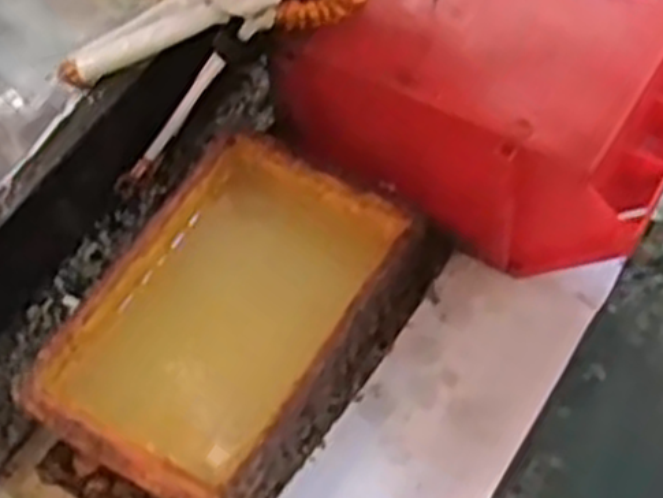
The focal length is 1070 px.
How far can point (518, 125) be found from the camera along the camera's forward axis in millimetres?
549

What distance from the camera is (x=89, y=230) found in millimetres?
666

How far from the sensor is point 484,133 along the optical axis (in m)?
0.563

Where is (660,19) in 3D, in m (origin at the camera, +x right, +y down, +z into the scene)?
(0.176, -0.122, 0.562)

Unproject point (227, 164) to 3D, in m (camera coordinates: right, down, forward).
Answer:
(-0.060, -0.049, 0.623)

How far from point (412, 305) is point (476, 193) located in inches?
3.05

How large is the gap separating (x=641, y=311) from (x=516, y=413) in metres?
1.055

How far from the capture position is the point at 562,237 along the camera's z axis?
0.600 meters

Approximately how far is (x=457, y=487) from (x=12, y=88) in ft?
1.115

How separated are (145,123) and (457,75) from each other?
0.189 metres

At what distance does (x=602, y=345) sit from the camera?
4.972ft

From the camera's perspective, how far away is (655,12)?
0.563m

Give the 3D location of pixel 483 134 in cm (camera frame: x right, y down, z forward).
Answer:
(8.1, -6.1, 56.5)

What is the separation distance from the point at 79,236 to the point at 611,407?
104.7cm

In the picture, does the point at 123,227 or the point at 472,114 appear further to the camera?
the point at 123,227

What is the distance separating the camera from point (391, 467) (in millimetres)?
578

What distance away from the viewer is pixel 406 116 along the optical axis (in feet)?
1.941

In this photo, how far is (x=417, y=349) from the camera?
615mm

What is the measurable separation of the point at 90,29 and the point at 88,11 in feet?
0.045

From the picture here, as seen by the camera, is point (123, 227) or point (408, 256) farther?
point (123, 227)

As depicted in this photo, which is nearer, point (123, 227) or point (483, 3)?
point (483, 3)
